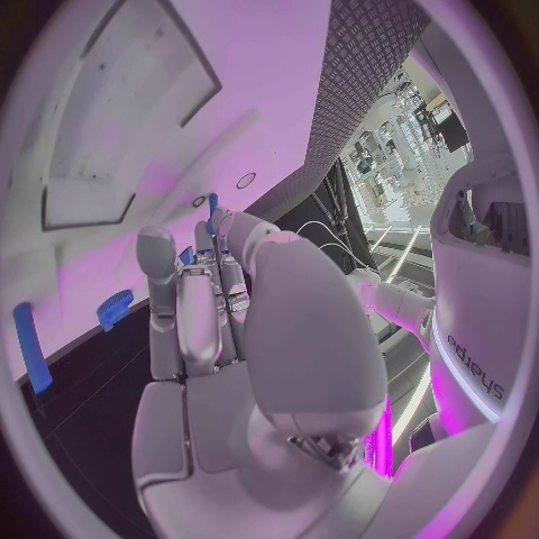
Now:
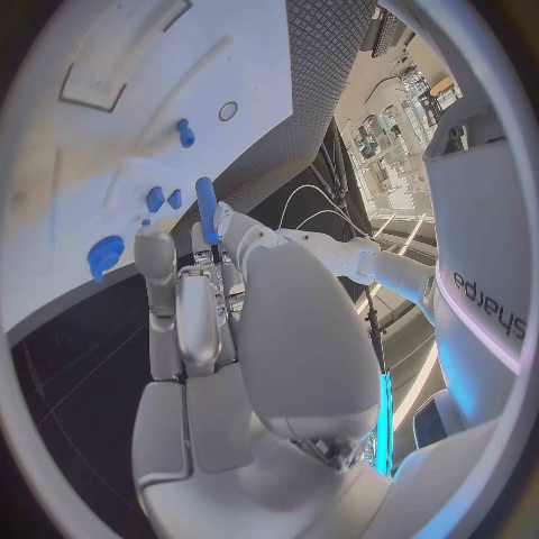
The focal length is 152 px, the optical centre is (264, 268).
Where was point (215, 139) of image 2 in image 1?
[229, 201]
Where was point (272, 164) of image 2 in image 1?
[278, 202]
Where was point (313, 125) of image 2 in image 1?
[321, 166]
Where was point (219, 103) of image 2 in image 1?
[238, 176]
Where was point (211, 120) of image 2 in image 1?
[228, 190]
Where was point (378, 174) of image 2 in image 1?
[374, 189]
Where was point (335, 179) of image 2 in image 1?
[335, 205]
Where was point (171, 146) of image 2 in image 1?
[186, 217]
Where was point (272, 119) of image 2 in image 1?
[285, 172]
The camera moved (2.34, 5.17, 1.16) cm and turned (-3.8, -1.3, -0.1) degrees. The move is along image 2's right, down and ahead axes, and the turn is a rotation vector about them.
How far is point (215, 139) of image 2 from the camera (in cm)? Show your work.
Same point in image 1: (229, 201)
Lens distortion: too large to triangulate
Depth by eye ≈ 15.4 cm
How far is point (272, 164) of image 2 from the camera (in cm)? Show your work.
Same point in image 1: (278, 202)
Lens distortion: too large to triangulate
Depth by eye ≈ 34.8 cm
